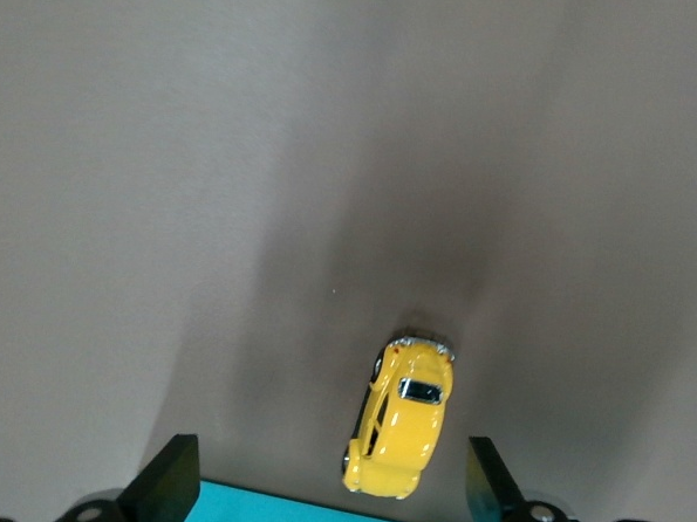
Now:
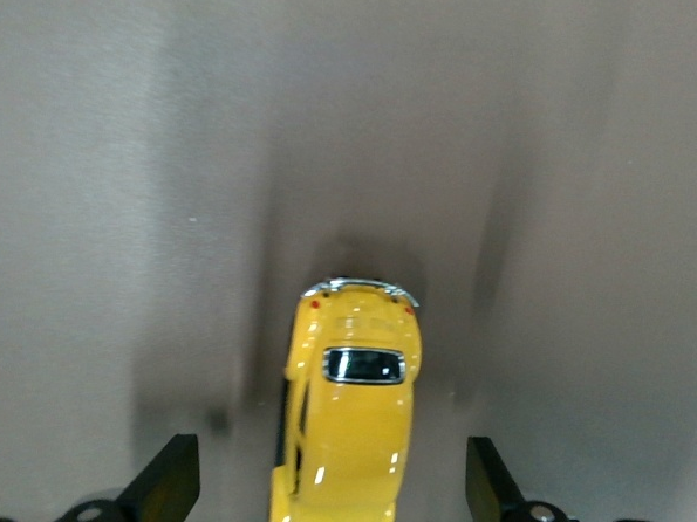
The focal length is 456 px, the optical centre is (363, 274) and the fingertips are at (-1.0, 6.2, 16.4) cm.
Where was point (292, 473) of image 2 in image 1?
[367, 444]
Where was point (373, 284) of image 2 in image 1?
[430, 343]
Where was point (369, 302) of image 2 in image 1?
[426, 354]
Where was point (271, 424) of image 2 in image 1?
[353, 413]
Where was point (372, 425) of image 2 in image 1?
[418, 425]
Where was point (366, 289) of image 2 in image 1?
[425, 346]
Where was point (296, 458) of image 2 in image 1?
[372, 436]
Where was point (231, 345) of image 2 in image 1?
[340, 363]
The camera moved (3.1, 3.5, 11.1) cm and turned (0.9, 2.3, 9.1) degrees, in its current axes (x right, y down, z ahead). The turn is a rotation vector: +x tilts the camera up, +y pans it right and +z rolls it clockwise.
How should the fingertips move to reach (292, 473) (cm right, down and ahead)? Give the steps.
Same point in image 1: (367, 444)
Lens distortion: small
With the camera's turn undone = (367, 444) rotated by (-0.9, -2.3, -9.1) degrees = (376, 451)
Shift in x = 376 − 292 = 84 px
Pixels from centre = 376 − 363 = 13 px
Depth = (focal length × move right − pixels from centre × move ahead) / shift = (456 × 3.1 − 13 × 11.1) / 84 = (1413.6 − 144.3) / 84 = 1269.3 / 84 = 15.1 cm
Right of the camera = (x − centre x) × depth / focal length = (292 − 363) × 15.1 / 456 = -2.4 cm
Down from the camera = (y − centre y) × depth / focal length = (473 − 274) × 15.1 / 456 = 6.6 cm
Offset = (right, down, depth) − fingertips = (-2.4, 6.6, 15.1) − (-1.0, 6.2, 16.4) = (-1.4, 0.4, -1.3) cm
Between the fingers? yes
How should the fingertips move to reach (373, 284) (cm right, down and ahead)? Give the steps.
Same point in image 1: (430, 343)
Lens distortion: small
With the camera's turn undone = (430, 343) rotated by (-0.9, -2.3, -9.1) degrees = (422, 340)
Shift in y = 340 − 284 = 56 px
Pixels from centre = 340 − 274 = 66 px
Depth = (focal length × move down − pixels from centre × move ahead) / shift = (456 × 3.5 − 66 × 11.1) / 56 = (1596 − 732.6) / 56 = 863.4 / 56 = 15.4 cm
Right of the camera = (x − centre x) × depth / focal length = (373 − 363) × 15.4 / 456 = 0.3 cm
Down from the camera = (y − centre y) × depth / focal length = (284 − 274) × 15.4 / 456 = 0.3 cm
Offset = (right, down, depth) − fingertips = (0.3, 0.3, 15.4) − (-1.0, 6.2, 16.4) = (1.3, -5.9, -1.0) cm
Between the fingers? no
